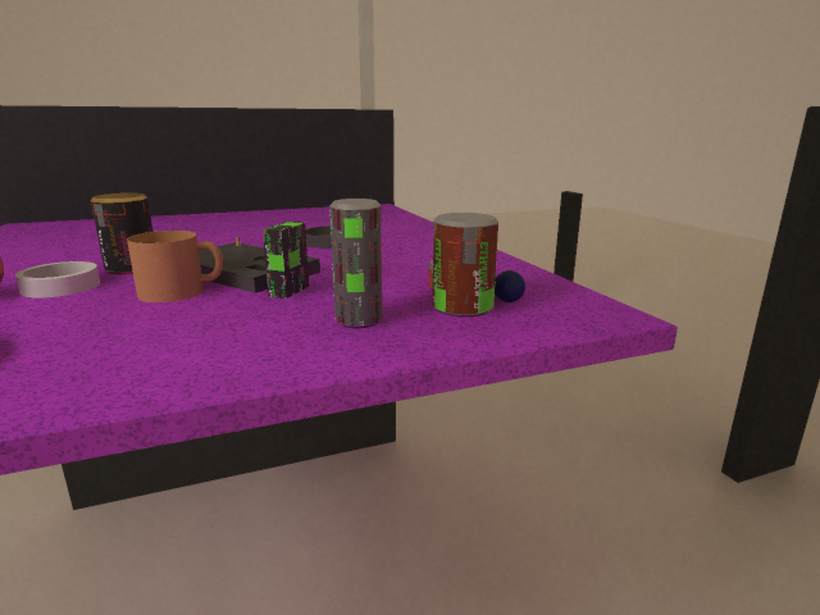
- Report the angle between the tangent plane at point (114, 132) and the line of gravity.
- roughly 0 deg
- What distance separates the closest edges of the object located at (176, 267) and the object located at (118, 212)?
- roughly 87 millimeters
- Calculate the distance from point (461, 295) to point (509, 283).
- roughly 75 millimeters
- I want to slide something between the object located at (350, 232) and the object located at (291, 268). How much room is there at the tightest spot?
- roughly 99 millimeters
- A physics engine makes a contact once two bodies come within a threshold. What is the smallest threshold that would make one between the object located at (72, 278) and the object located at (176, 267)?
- roughly 76 millimeters
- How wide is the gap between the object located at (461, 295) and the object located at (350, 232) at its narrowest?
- roughly 66 millimeters
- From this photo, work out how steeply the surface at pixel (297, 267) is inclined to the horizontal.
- roughly 90 deg
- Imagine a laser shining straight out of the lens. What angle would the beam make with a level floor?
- roughly 19 deg
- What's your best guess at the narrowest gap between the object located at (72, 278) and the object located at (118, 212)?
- roughly 24 millimeters
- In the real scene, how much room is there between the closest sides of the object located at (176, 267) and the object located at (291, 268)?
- roughly 68 millimeters
